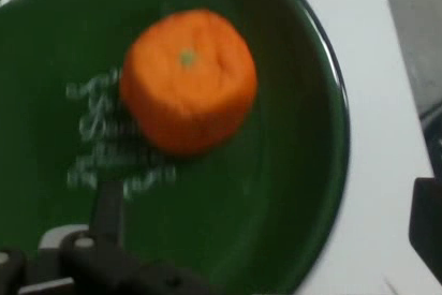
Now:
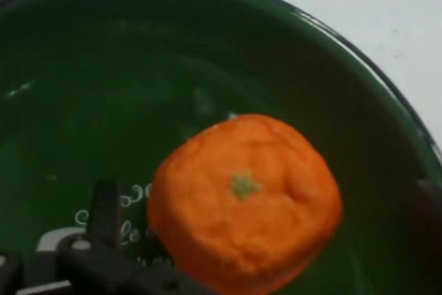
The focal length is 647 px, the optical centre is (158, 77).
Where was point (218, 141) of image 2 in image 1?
[171, 26]
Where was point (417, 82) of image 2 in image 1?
out of view
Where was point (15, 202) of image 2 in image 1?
[18, 72]
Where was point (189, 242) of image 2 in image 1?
[146, 96]
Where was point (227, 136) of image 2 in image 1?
[178, 24]
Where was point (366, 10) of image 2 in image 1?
out of view
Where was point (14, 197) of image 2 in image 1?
[18, 69]
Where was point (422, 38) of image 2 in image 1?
out of view
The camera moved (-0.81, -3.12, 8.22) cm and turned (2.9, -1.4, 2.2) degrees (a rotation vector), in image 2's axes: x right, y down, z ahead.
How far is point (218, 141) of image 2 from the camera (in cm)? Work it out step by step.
In image 1: (171, 26)
Lens distortion: small
With the camera's turn undone = (171, 26) rotated by (-2.9, 1.4, -2.2) degrees = (185, 58)
Parallax in y = 58 - 141 = -83 px
Pixels from centre = 58 - 77 = -19 px
Depth = (focal length * move down - pixels from centre * move ahead) / parallax = (647 * (-3.12) - (-19) * 8.22) / (-83) = (-2018.64 - (-156.18)) / (-83) = -1862.46 / (-83) = 22.4 cm
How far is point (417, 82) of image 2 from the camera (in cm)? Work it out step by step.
In image 1: out of view, so can't triangulate
Depth by eye ~ 27.0 cm
